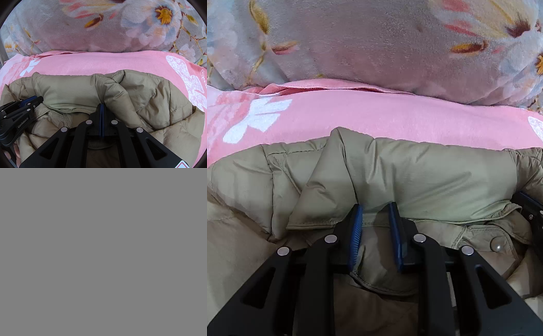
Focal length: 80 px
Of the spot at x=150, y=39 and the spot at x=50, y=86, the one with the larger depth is the spot at x=150, y=39.
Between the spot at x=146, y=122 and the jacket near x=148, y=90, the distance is 41 millimetres.
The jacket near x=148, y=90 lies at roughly 91 millimetres from the camera.
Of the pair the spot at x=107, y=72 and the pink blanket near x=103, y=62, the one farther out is the pink blanket near x=103, y=62.
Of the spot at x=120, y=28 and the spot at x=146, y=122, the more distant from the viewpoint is the spot at x=120, y=28.
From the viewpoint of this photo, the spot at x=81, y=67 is 182 millimetres away.
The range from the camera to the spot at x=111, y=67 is 174 millimetres.
